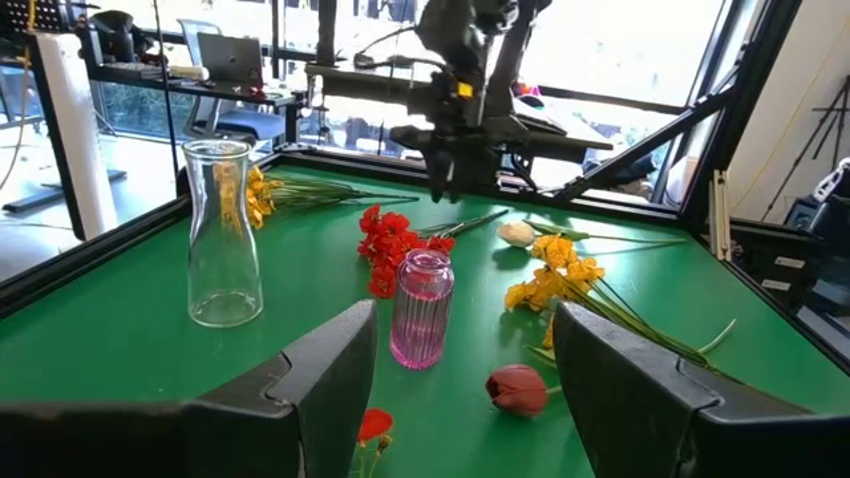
Input: Which lateral direction should the end effector move to get clear of the stem at 707,349?
Output: left
Input: so is the smooth rounded red bud at 514,385 more than 92 mm from the fingertips in a straight line or what?
Output: yep
Input: Compared to the stem at 707,349, is the small red sprig at 391,240 more to the left or to the right in this photo?
Output: left
Input: With respect to the picture, does the small red sprig at 391,240 head down or up to reach the stem at 707,349?
Output: down
